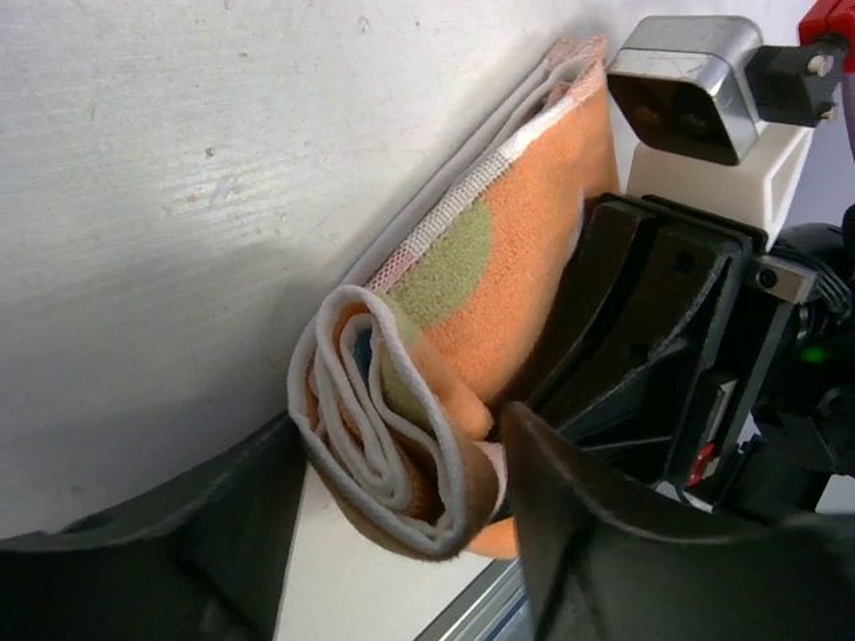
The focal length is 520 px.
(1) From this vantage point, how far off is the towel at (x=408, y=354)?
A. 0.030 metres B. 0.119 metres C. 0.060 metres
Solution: B
